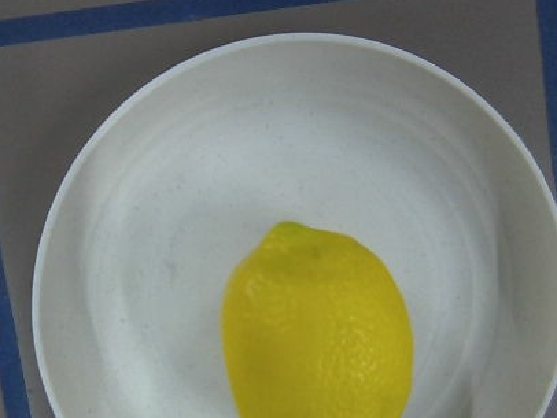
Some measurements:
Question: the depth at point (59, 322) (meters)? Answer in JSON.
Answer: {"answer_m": 0.231}

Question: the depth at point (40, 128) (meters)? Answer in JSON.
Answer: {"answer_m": 0.246}

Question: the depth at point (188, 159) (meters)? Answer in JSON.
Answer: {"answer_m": 0.247}

